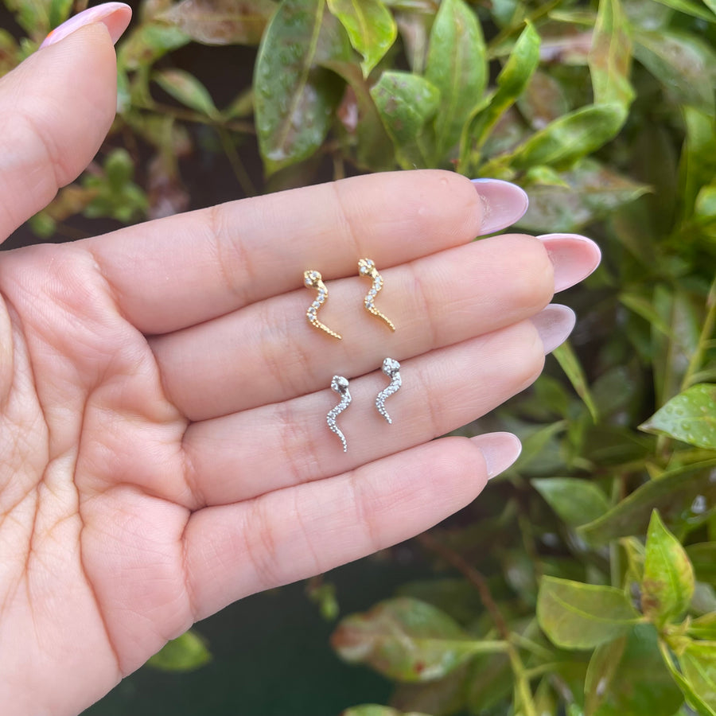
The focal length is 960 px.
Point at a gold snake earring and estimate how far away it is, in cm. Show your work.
Location: (373, 292)
Edges: (364, 258), (391, 330)
Size in pixels = sqrt((391 - 364)**2 + (330 - 258)**2) = 77 px
Physical size ~ 1.3 cm
Distance from the camera = focal length * physical size / size in pixels = 960 * 1.3 / 77 = 16.2 cm
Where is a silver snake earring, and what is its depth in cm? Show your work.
Location: (340, 407)
Edges: (340, 375), (343, 451)
Size in pixels = sqrt((343 - 340)**2 + (451 - 375)**2) = 76 px
Physical size ~ 1.4 cm
Distance from the camera = focal length * physical size / size in pixels = 960 * 1.4 / 76 = 17.7 cm
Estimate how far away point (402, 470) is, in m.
0.171
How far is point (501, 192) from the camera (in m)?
0.168
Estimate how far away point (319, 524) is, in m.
0.170
